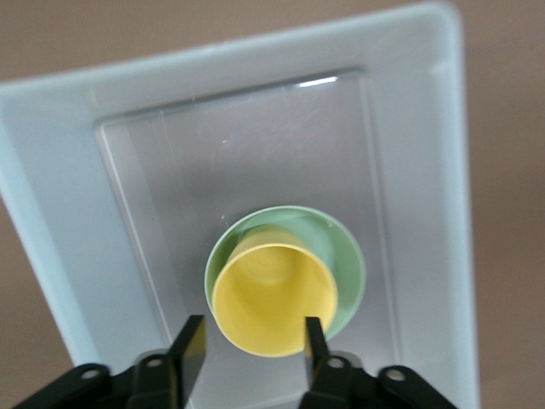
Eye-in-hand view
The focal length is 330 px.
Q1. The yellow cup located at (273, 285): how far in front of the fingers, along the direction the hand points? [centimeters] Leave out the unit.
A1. 12.0

